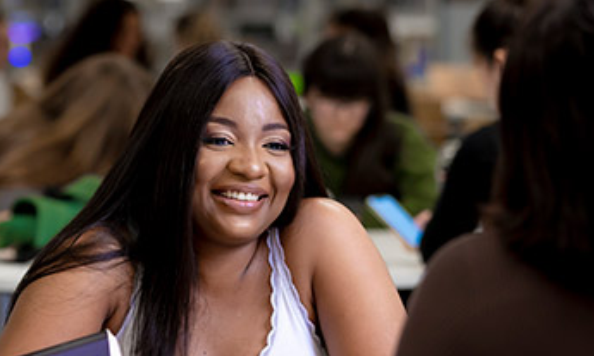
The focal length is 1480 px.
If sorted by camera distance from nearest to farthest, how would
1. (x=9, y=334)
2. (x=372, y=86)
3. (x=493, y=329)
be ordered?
(x=493, y=329)
(x=9, y=334)
(x=372, y=86)

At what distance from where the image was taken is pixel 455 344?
47.6 inches

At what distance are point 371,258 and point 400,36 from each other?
37.4 ft

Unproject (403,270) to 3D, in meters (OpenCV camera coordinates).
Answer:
(0.28, 0.25, 3.97)

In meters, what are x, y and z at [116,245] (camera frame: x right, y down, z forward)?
(-0.27, 0.10, 2.19)

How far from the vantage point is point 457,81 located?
1097cm

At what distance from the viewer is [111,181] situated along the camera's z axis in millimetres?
2254

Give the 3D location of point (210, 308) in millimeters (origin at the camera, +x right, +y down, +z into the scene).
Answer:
(-130, 198, 2226)

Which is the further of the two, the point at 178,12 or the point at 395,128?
the point at 178,12

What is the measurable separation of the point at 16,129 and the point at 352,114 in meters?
1.19

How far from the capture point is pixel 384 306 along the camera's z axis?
7.32 feet

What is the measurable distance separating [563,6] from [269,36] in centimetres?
1172

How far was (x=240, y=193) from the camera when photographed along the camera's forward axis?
2.20 meters

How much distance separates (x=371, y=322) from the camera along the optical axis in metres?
2.21

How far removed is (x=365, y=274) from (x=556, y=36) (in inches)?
42.2

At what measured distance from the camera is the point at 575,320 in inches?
47.7

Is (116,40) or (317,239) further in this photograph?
(116,40)

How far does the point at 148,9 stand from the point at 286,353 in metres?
11.2

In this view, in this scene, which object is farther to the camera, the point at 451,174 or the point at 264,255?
the point at 451,174

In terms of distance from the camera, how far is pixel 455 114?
9.51 meters

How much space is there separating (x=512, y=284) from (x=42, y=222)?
8.65 ft

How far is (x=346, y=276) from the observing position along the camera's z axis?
224 cm

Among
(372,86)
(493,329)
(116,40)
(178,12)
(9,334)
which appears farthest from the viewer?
(178,12)
